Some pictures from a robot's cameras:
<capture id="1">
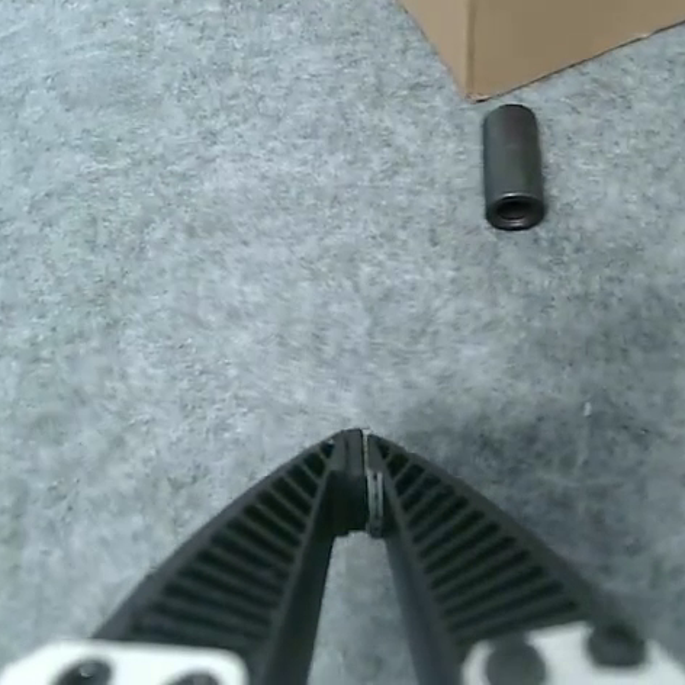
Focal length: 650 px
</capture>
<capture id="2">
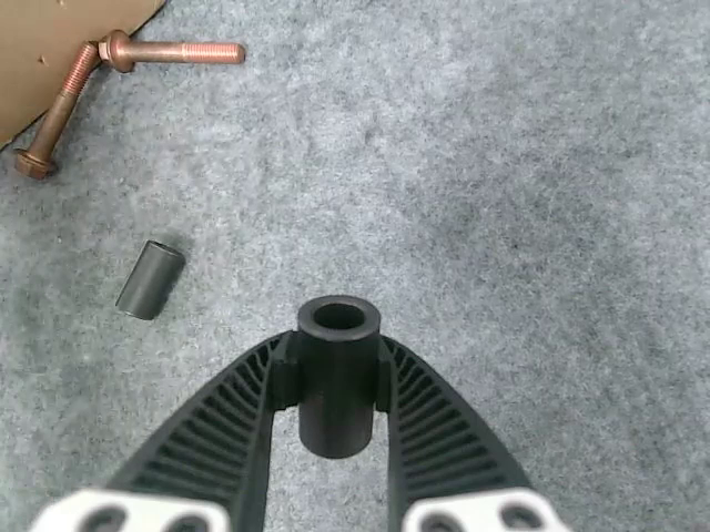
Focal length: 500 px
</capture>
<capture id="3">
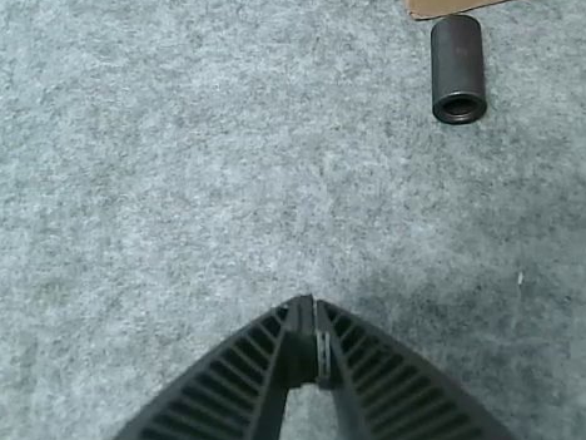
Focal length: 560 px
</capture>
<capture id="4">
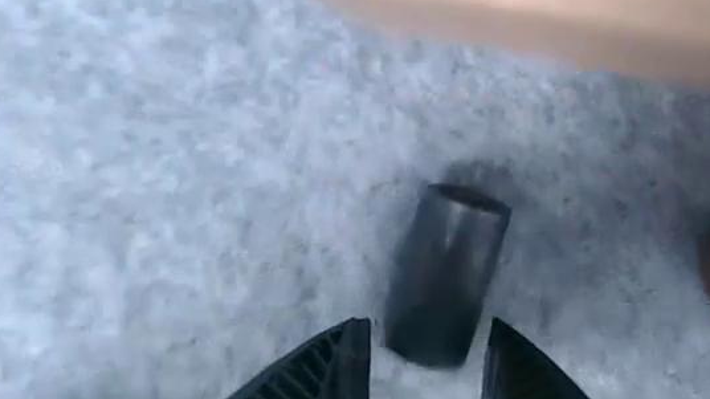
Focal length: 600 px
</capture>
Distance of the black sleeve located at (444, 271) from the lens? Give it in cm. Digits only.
11.5
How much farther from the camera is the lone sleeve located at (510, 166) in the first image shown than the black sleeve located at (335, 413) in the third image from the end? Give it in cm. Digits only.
6.8
